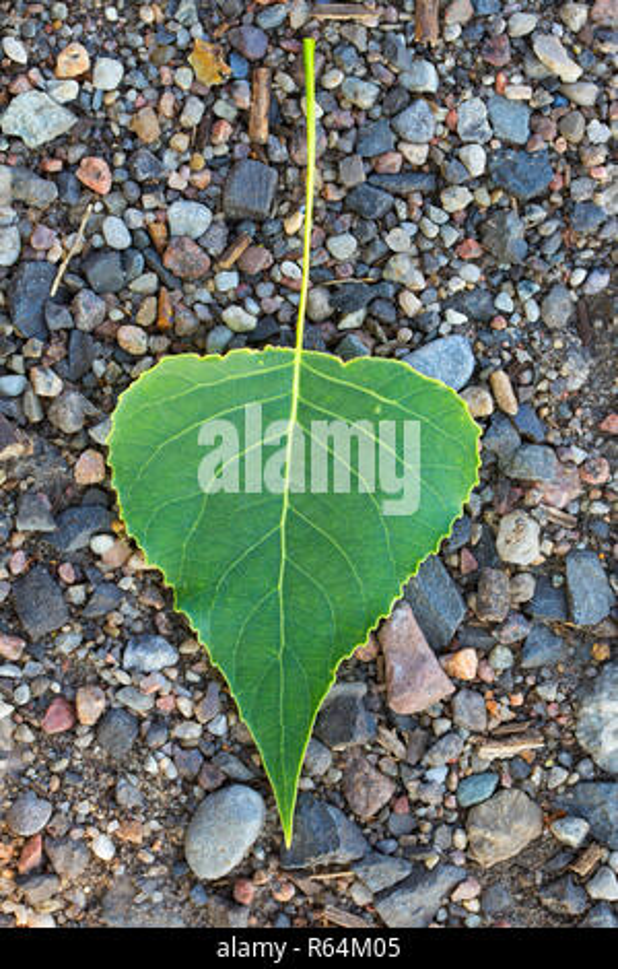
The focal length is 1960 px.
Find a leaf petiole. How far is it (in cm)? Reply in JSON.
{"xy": [310, 178], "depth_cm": 32.2}
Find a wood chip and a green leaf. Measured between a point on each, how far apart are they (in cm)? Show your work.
Wood chip: pixel (73, 250), depth ≈ 32.5 cm
Green leaf: pixel (277, 516), depth ≈ 31.0 cm
Gap across the image ≈ 5.5 cm
Depth gap = 32.5 - 31.0 = 1.5 cm
Straight-line distance = √(gap across the image² + depth gap²) = √(5.5² + 1.5²) = 5.7 cm
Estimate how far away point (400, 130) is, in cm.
33.1
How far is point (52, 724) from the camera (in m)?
0.319
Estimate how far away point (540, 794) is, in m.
0.327
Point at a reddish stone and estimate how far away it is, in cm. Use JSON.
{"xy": [410, 664], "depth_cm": 32.3}
